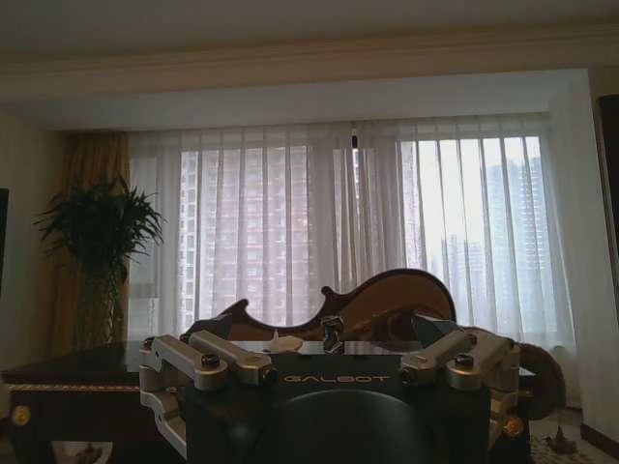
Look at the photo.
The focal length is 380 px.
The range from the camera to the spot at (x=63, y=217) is 94.7 in.
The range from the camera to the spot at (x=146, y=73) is 95.3 in.
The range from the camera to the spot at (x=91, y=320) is 96.5 in.
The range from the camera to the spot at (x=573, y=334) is 112.4 in.
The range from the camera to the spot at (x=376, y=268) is 119.4 in.
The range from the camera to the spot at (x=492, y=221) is 118.8 in.
